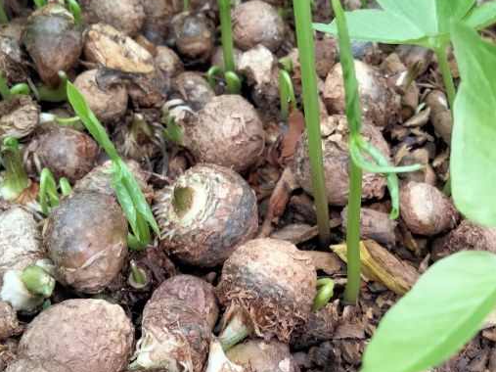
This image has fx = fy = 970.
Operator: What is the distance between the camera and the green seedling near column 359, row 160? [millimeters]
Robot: The camera is 191 mm from the green seedling near column 359, row 160.
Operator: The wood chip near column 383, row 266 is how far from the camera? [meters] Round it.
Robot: The wood chip near column 383, row 266 sits about 0.24 m away.
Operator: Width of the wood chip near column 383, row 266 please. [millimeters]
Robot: Somewhere near 8 mm.
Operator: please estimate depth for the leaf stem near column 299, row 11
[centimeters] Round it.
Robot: Around 21 cm.
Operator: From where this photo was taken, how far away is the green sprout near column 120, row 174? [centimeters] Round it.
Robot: Its depth is about 22 cm.
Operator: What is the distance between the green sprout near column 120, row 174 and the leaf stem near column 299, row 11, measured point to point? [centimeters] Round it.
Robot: Approximately 5 cm.
